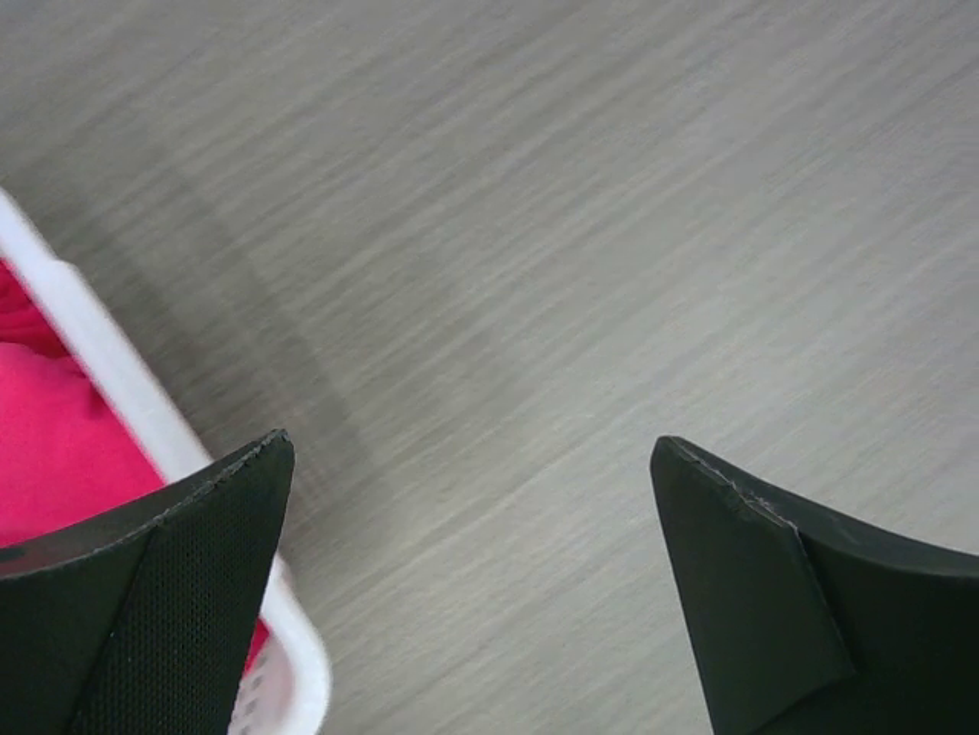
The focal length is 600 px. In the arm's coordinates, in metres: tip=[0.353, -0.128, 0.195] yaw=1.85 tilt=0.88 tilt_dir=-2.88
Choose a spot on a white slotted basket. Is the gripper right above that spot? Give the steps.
White slotted basket: pixel (283, 695)
Where the gripper would land: (472, 406)
Error right in the image ≈ -0.074 m
Error up in the image ≈ -0.108 m
Image right, in the arm's axes = (cos(yaw), sin(yaw)) = (cos(1.85), sin(1.85)) = (-0.276, 0.961)
Image up, in the arm's axes = (-sin(yaw), cos(yaw)) = (-0.961, -0.276)
Move = error right × image right + error up × image up = -0.074 × (-0.276, 0.961) + (-0.108) × (-0.961, -0.276) = (0.124, -0.041) m
Target = tip + move = (0.353, -0.128) + (0.124, -0.041) = (0.477, -0.169) m
Length of the move = √(0.124² + (-0.041)²) = 0.131 m
Lined up (within 0.02 m)? 0.131 ≥ 0.02, so no
